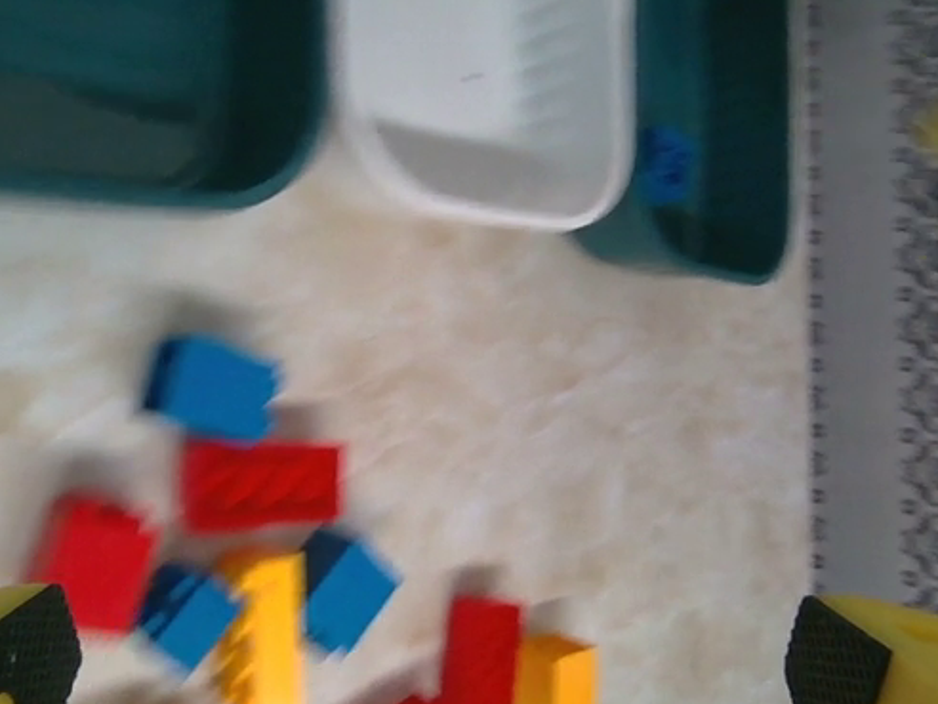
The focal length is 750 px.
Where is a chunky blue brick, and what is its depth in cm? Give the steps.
Position in the image: (351, 584)
Edge pixels: (305, 627), (365, 546)
Span in the image = √((365 − 305)² + (627 − 546)²) = 101 px
Physical span ≈ 3.9 cm
Depth = focal length × physical span / span in the image = 750 × 3.9 / 101 = 29.0 cm
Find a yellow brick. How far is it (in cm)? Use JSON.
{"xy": [559, 666], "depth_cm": 37.7}
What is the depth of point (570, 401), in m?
0.43
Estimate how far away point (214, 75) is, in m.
0.30
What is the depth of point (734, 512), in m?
0.54
